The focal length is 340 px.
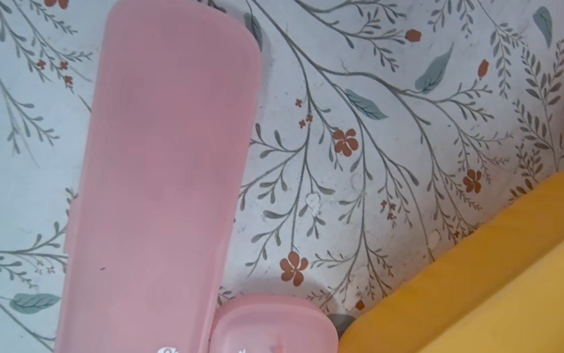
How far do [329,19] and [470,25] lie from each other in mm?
87

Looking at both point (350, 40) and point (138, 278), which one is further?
point (350, 40)

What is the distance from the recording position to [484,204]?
225mm

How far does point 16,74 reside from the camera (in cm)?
16.6

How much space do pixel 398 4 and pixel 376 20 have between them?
15 mm

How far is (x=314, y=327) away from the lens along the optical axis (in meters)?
0.19

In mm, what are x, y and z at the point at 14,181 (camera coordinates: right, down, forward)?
(-135, 3, 167)

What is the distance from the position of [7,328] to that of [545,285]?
32.8 cm

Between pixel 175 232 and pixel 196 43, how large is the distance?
0.303 ft

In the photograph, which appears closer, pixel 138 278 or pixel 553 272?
pixel 138 278

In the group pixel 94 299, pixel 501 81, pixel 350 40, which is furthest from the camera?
pixel 501 81

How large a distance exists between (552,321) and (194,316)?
242 millimetres

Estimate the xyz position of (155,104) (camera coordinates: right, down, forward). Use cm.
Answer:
(-6.6, -3.4, 17.8)

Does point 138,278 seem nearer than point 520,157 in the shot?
Yes

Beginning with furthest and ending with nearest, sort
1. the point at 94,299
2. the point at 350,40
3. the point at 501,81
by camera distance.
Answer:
1. the point at 501,81
2. the point at 350,40
3. the point at 94,299

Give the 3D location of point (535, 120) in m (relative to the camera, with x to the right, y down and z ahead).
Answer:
(0.160, -0.032, 0.229)

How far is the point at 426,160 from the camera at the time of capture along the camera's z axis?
215 millimetres

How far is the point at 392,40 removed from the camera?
8.09 inches

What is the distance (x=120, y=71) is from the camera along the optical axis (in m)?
0.17

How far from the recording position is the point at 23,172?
6.60 inches

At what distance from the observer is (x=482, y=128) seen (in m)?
0.22

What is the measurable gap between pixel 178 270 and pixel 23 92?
0.368 ft

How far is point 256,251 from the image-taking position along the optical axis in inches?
7.67
